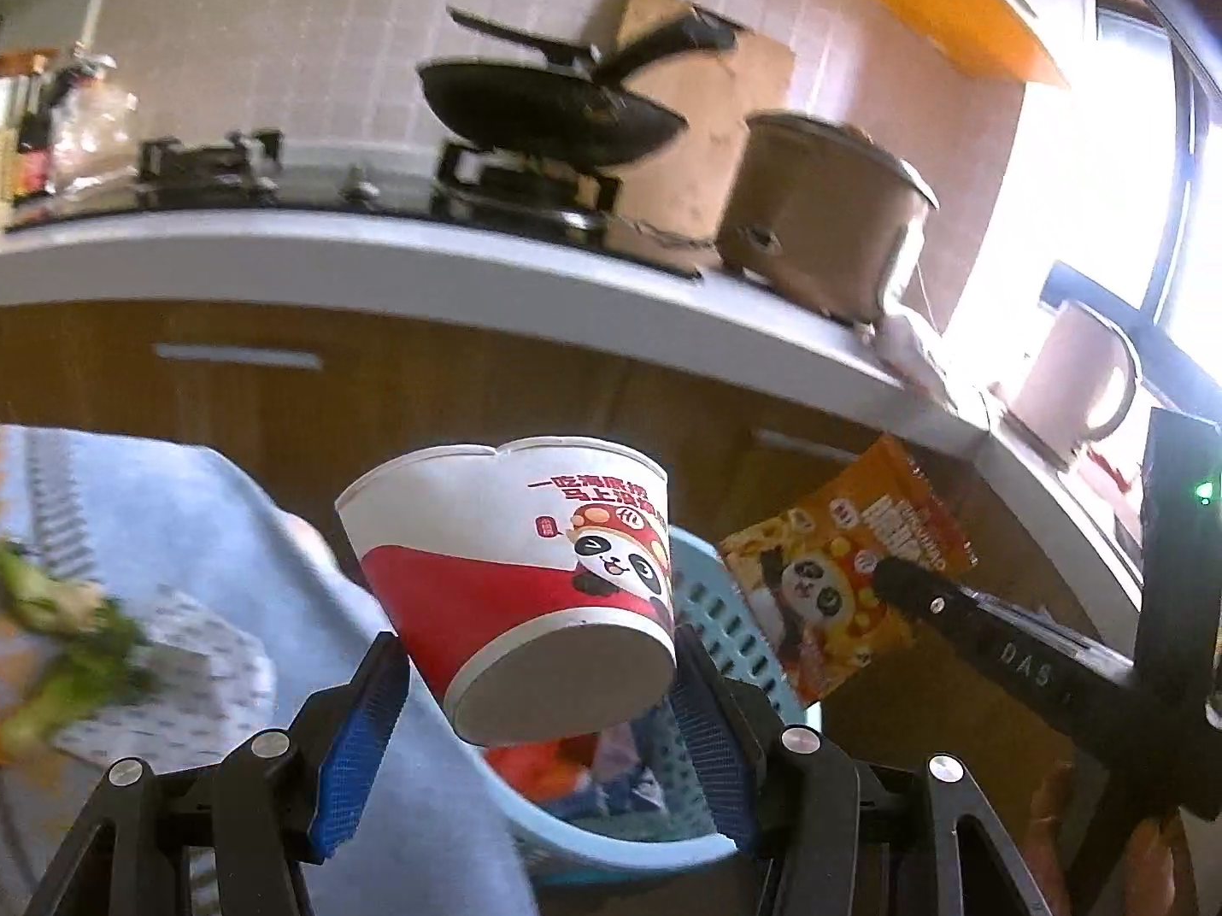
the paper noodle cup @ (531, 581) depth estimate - 4 inches
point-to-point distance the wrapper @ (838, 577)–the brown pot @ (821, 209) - 20 inches
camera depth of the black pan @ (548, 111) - 15 inches
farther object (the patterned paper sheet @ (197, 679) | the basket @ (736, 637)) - the basket
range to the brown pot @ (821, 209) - 18 inches
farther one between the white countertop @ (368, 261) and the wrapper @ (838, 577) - the white countertop
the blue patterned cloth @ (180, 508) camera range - 9 inches
